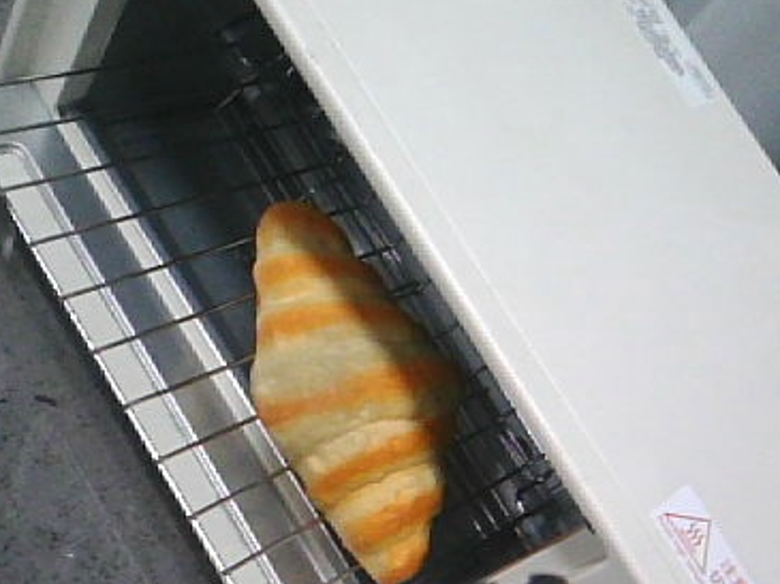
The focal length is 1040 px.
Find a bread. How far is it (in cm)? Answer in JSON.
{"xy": [353, 388], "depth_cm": 38.4}
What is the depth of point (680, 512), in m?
0.332
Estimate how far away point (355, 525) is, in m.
0.382
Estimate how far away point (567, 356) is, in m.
0.331
